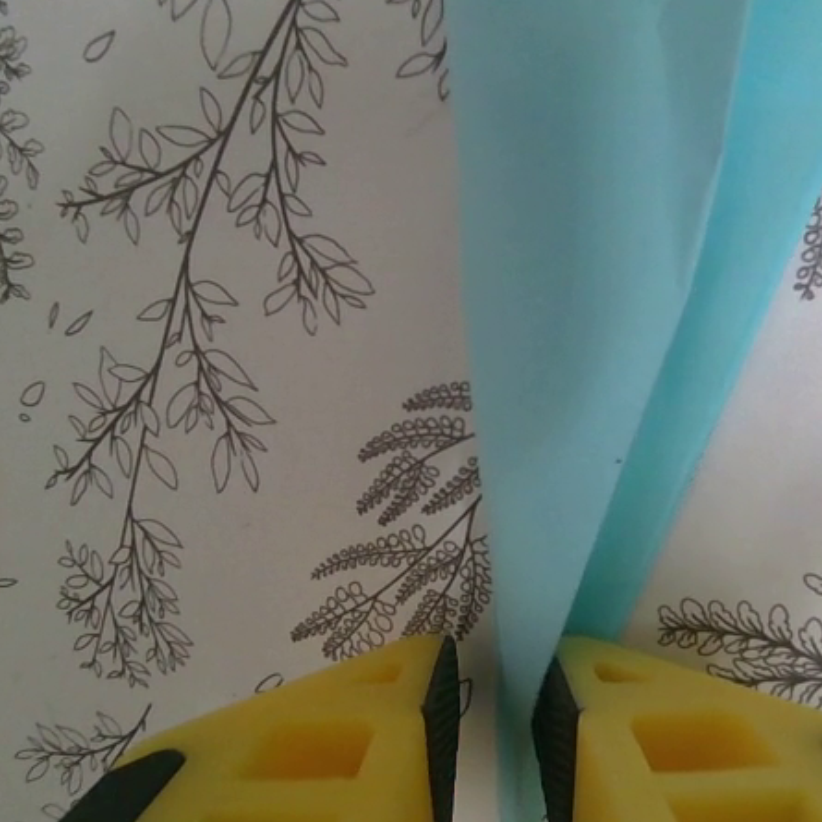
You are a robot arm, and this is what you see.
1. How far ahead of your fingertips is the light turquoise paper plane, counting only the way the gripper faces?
0.6 in.
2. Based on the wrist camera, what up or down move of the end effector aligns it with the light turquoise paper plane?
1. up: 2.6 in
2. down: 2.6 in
1.
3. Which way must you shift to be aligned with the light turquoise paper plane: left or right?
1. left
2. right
2.
